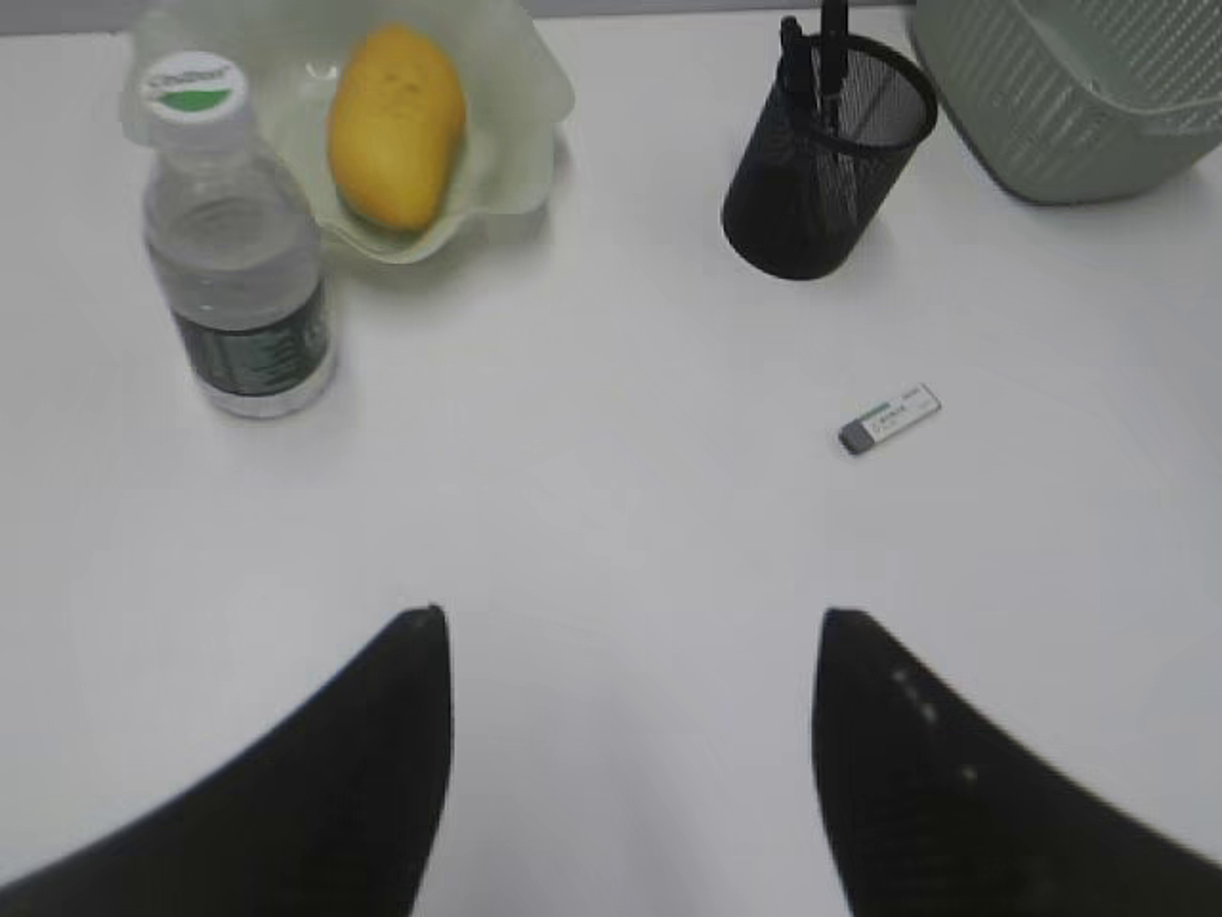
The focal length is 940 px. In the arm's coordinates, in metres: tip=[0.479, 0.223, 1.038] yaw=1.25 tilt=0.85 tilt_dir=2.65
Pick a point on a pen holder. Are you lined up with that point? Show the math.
Pen holder: at (825, 157)
Going straight down, the gripper lands at: (483, 827)
Offset right in the picture ≈ 0.135 m
Offset up in the picture ≈ 0.286 m
Picture right, in the arm's axes = (cos(yaw), sin(yaw)) = (cos(1.25), sin(1.25)) = (0.315, 0.949)
Picture up, in the arm's axes = (-sin(yaw), cos(yaw)) = (-0.949, 0.315)
Move = offset right × picture right + offset up × picture up = 0.135 × (0.315, 0.949) + 0.286 × (-0.949, 0.315) = (-0.229, 0.218) m
Target = tip + move = (0.479, 0.223) + (-0.229, 0.218) = (0.250, 0.441) m
Distance to move = √((-0.229)² + 0.218²) = 0.316 m
Lined up (within 0.02 m)? 0.316 ≥ 0.02, so no
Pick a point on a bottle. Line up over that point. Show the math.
Bottle: at (231, 230)
Going straight down, the gripper lands at: (483, 827)
Offset right in the picture ≈ -0.103 m
Offset up in the picture ≈ 0.174 m
Picture right, in the arm's axes = (cos(yaw), sin(yaw)) = (cos(1.25), sin(1.25)) = (0.315, 0.949)
Picture up, in the arm's axes = (-sin(yaw), cos(yaw)) = (-0.949, 0.315)
Move = offset right × picture right + offset up × picture up = -0.103 × (0.315, 0.949) + 0.174 × (-0.949, 0.315) = (-0.198, -0.043) m
Target = tip + move = (0.479, 0.223) + (-0.198, -0.043) = (0.281, 0.180) m
Distance to move = √((-0.198)² + (-0.043)²) = 0.203 m
Lined up before the move (within 0.02 m)? 0.203 ≥ 0.02, so no
